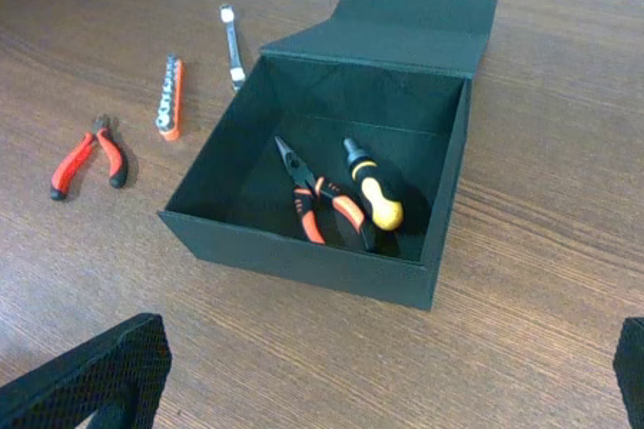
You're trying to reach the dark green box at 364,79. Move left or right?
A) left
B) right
A) left
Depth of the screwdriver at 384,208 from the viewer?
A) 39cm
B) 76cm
A) 39cm
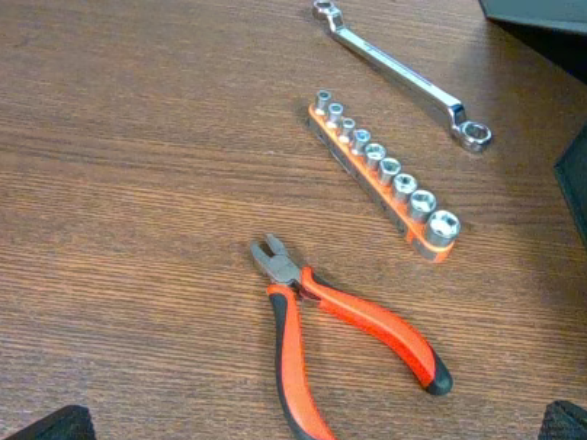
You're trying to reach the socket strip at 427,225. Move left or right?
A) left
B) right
B) right
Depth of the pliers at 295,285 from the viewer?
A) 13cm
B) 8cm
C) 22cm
C) 22cm
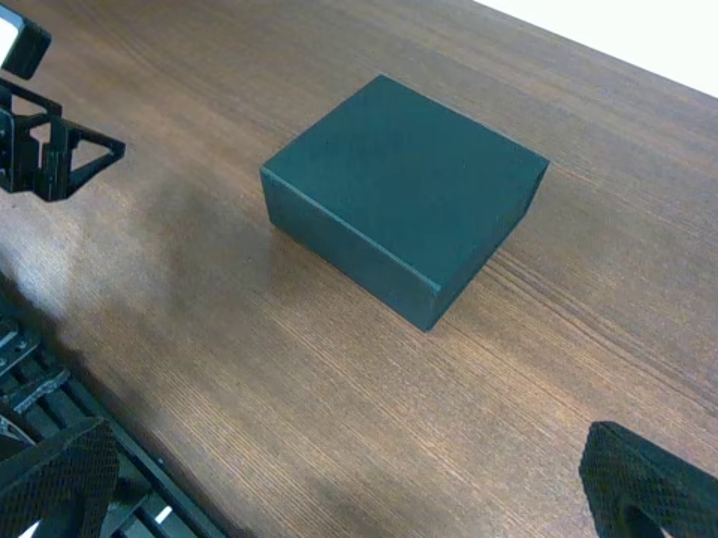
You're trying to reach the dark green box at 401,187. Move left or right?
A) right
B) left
A) right
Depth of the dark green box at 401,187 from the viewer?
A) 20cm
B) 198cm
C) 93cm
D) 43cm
D) 43cm
